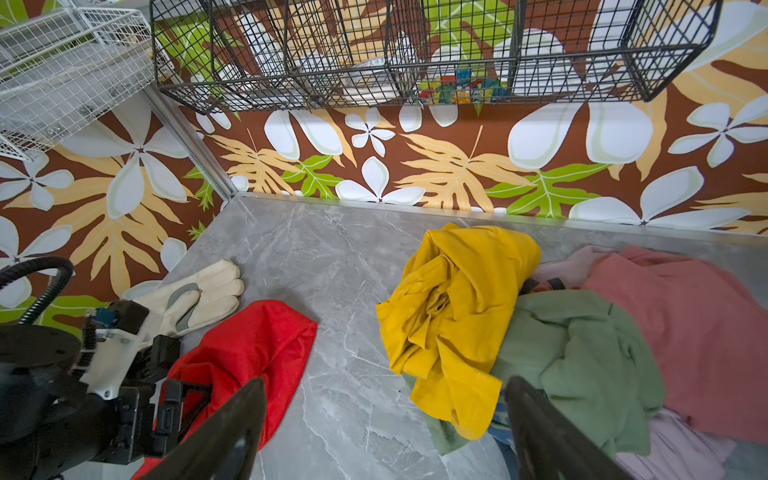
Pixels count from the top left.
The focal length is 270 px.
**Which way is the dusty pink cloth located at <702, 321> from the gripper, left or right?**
right

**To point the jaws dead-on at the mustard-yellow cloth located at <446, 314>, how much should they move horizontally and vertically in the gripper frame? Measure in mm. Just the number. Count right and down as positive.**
[79, 135]

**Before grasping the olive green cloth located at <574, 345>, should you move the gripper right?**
Yes.

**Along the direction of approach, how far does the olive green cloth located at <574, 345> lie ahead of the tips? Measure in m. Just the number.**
0.137

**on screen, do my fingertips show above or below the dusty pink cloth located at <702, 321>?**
Below.

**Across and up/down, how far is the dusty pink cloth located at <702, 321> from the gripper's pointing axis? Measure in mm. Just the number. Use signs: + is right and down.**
[347, 117]

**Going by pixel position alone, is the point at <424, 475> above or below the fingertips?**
Below.

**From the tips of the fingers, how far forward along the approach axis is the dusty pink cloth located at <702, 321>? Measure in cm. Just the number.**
15.7

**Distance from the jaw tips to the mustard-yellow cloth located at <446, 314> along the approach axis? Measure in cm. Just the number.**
19.0

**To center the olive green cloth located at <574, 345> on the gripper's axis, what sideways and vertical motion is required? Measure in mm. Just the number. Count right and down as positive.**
[198, 128]

